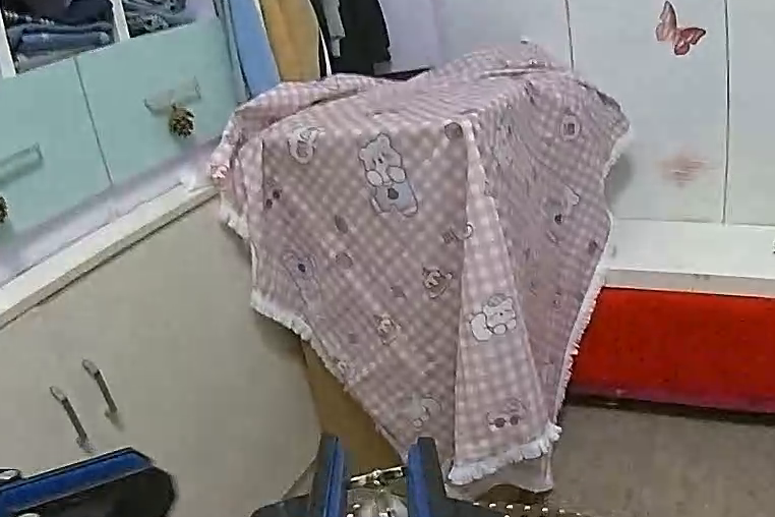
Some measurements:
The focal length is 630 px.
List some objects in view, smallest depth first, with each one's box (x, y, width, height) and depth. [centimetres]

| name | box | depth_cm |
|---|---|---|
| folded jeans | [8, 28, 105, 27] | 82.0 |
| pink checkered cloth | [211, 45, 417, 445] | 97.5 |

